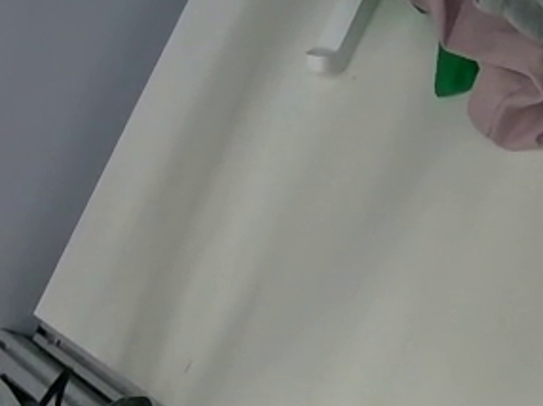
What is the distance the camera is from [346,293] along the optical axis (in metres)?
0.587

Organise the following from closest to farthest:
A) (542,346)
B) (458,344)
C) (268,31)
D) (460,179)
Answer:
1. (542,346)
2. (458,344)
3. (460,179)
4. (268,31)

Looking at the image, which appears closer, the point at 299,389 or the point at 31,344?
the point at 299,389

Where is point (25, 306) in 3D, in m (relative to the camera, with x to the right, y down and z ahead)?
(-0.292, 0.126, 0.923)

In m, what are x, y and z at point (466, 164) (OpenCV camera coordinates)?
(0.148, -0.030, 0.562)

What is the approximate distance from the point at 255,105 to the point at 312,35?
0.087m

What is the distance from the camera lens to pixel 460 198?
552 mm

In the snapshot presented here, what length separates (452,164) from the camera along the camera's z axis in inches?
22.41

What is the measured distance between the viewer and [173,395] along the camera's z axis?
2.204ft

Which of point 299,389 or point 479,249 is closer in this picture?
point 479,249

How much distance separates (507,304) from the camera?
489 mm

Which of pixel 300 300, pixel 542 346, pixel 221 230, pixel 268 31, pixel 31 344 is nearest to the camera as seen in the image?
pixel 542 346

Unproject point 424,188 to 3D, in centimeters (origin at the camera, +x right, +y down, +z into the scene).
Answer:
(11.9, -1.1, 57.8)

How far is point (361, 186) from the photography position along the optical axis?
2.042ft

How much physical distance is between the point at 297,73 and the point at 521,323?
36.0cm

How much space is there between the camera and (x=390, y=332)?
544 millimetres

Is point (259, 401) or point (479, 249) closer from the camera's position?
point (479, 249)

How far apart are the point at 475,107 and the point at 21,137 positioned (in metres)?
0.547

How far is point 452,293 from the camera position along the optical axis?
0.522m

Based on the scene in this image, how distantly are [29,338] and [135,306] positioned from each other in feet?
0.661

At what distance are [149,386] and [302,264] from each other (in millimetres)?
197

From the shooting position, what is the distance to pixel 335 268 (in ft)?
1.985

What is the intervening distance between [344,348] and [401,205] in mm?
121
